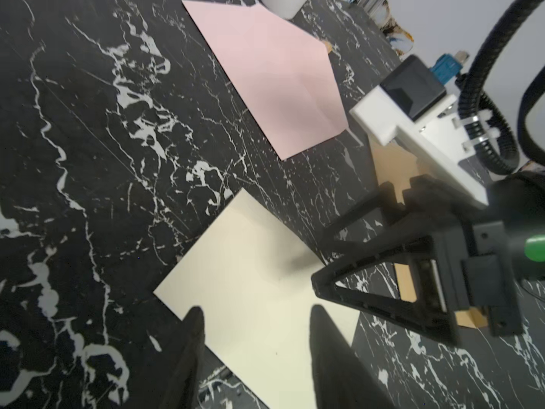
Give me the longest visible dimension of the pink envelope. 21.2 cm
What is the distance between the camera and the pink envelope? 33.3 cm
